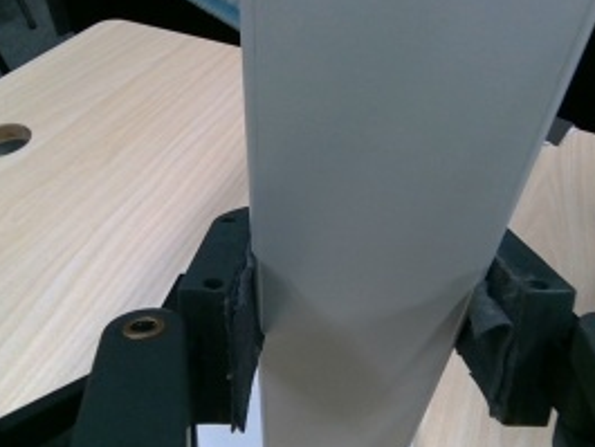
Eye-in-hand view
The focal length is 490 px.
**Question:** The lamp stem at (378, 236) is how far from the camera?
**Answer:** Roughly 80 millimetres.

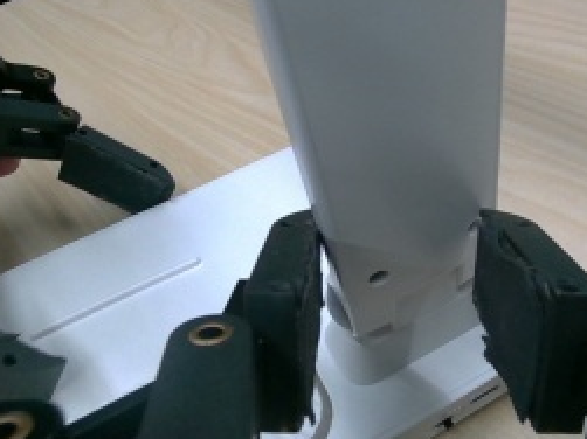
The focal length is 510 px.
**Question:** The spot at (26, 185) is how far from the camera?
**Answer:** Roughly 250 millimetres.

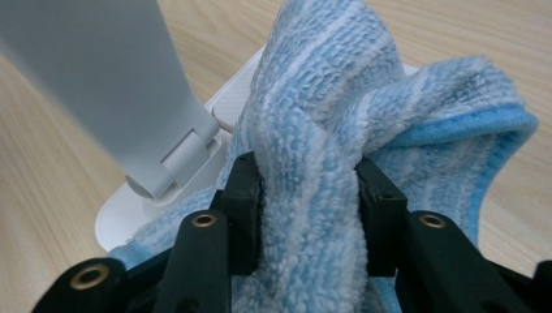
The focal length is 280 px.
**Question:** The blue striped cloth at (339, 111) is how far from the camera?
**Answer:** Roughly 85 millimetres.

